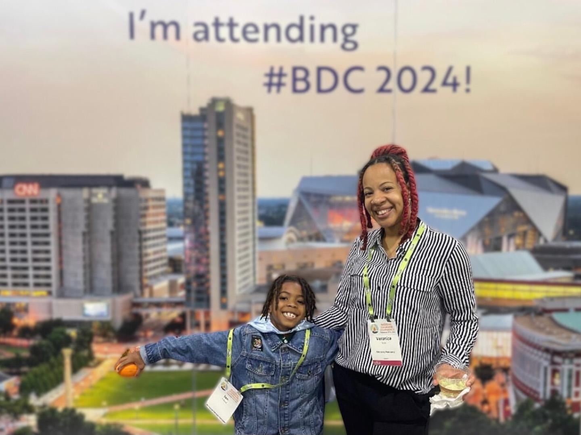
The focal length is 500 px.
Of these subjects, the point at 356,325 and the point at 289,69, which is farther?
the point at 289,69

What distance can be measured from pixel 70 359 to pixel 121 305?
1.66 feet

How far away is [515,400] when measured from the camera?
346 cm

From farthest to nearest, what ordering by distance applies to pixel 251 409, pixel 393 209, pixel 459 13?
pixel 459 13, pixel 251 409, pixel 393 209

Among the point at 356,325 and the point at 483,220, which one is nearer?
the point at 356,325

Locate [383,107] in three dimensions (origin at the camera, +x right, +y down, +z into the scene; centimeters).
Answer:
(61, -72, 328)

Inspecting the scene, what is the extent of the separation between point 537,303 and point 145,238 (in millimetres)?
2738

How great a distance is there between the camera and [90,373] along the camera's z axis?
3504 mm

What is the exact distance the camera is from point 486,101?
10.7 feet

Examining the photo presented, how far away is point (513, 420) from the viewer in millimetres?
3504

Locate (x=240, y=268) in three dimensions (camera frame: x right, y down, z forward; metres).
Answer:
(-0.34, 0.35, 3.46)

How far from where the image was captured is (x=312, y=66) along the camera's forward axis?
3221 millimetres

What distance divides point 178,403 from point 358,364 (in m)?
2.71

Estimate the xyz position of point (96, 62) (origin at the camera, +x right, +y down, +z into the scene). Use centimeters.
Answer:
(-127, -102, 327)

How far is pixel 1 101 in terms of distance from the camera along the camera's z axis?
133 inches

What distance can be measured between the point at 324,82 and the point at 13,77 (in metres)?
2.07

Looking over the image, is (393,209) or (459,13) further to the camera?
(459,13)

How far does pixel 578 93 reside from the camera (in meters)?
3.28

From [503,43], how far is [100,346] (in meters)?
3.39

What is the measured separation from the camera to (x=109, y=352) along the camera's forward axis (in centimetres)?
354

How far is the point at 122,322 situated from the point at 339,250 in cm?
162

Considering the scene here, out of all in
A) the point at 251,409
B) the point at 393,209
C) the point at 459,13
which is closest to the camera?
the point at 393,209

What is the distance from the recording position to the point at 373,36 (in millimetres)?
3154
